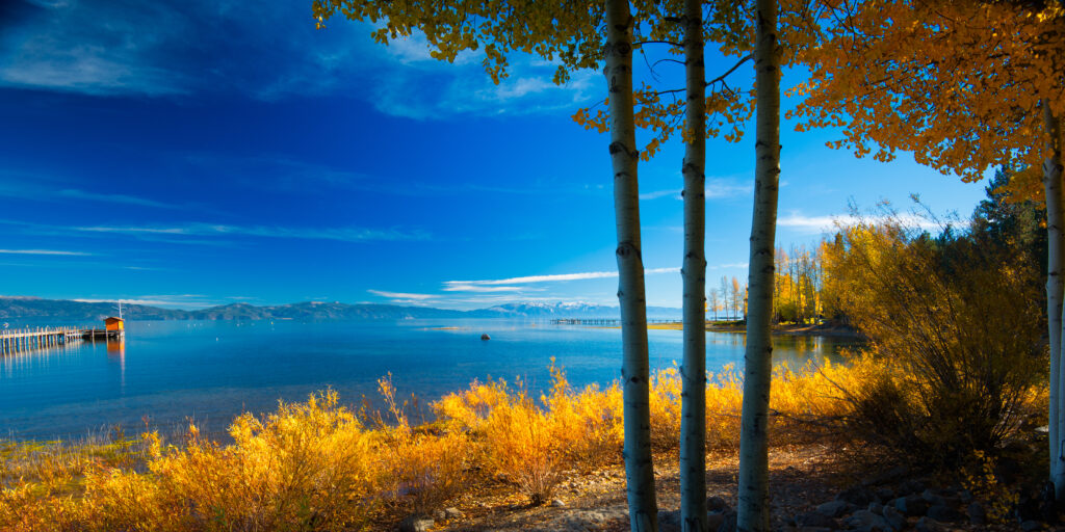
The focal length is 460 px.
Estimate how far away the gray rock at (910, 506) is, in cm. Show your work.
Edges: (893, 506), (927, 504)
Actual span ≈ 27.3 cm
Span in pixels = √((927 - 893)² + (506 - 504)²) = 34 px
Distance = focal length × actual span / span in pixels = 460 × 27.3 / 34 = 369.4 cm
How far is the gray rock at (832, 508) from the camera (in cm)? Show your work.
Edges: (816, 512), (849, 504)
Actual span ≈ 28.5 cm
Span in pixels = √((849 - 816)² + (512 - 504)²) = 34 px
Distance = focal length × actual span / span in pixels = 460 × 28.5 / 34 = 385.6 cm
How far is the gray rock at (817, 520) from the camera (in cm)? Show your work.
Edges: (796, 521), (838, 524)
Actual span ≈ 34.1 cm
Span in pixels = √((838 - 796)² + (524 - 521)²) = 42 px
Distance = focal length × actual span / span in pixels = 460 × 34.1 / 42 = 373.5 cm
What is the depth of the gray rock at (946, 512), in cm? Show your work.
Edges: (926, 514), (962, 514)
Actual span ≈ 28.1 cm
Span in pixels = 962 - 926 = 36 px
Distance = focal length × actual span / span in pixels = 460 × 28.1 / 36 = 359.1 cm
